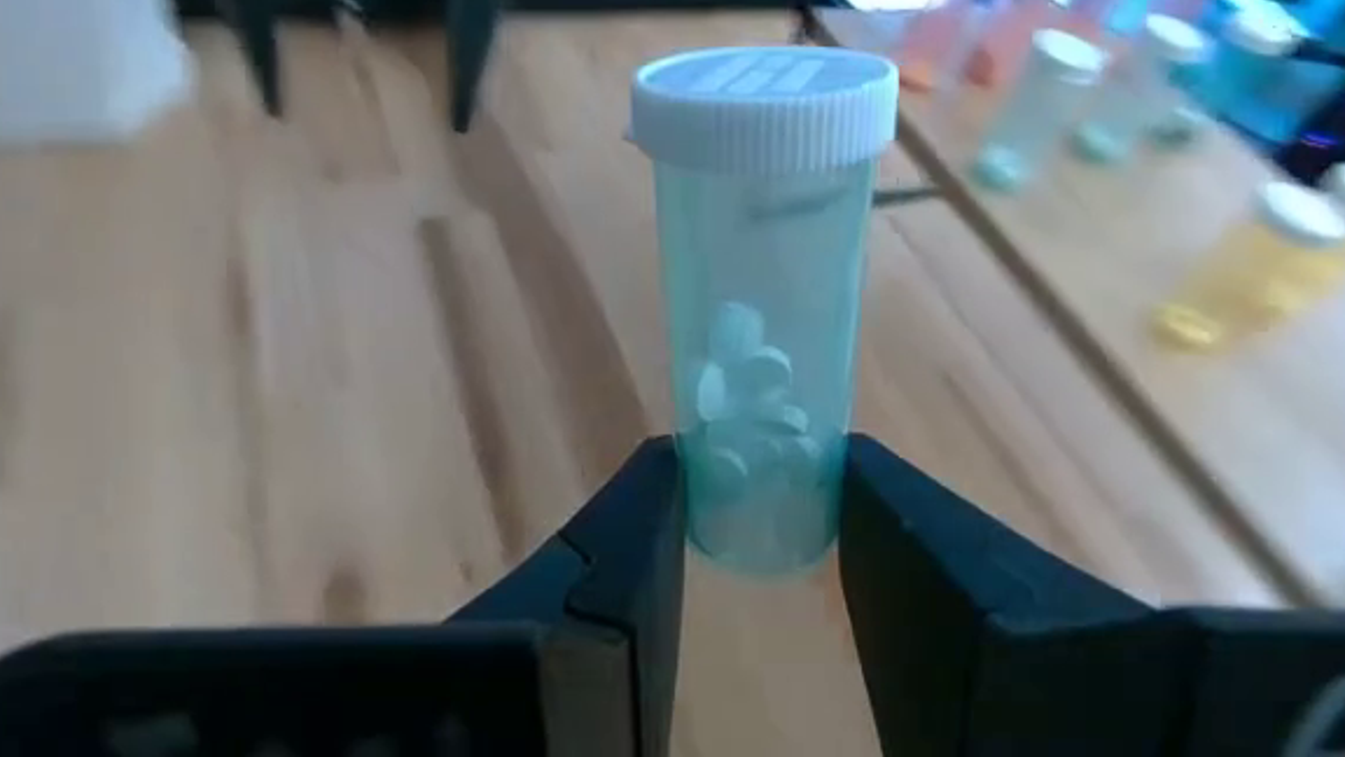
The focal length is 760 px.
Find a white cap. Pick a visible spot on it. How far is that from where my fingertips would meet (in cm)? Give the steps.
Where the fingertips would meet: at (761, 465), depth ≈ 10.9 cm
White cap: at (746, 110), depth ≈ 7.1 cm
Ahead = object depth − fingertip depth = 7.1 − 10.9 = -3.8 cm
Right of the fingertips ≈ -0.5 cm
Down from the fingertips ≈ -4.0 cm
Total distance = √(ahead² + right² + down²) = √((-3.8)² + (-0.5)² + (-4.0)²) = 5.5 cm
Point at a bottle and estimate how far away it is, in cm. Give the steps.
Pixel: (1065, 59)
Edge pixels: (1008, 99), (1064, 127)
Apparent span = √((1064 − 1008)² + (127 − 99)²) = 63 px
True span ≈ 2.4 cm
Depth = focal length × true span / apparent span = 760 × 2.4 / 63 = 29.0 cm
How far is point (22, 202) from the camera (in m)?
0.400
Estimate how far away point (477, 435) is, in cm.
36.7
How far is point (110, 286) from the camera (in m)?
0.378
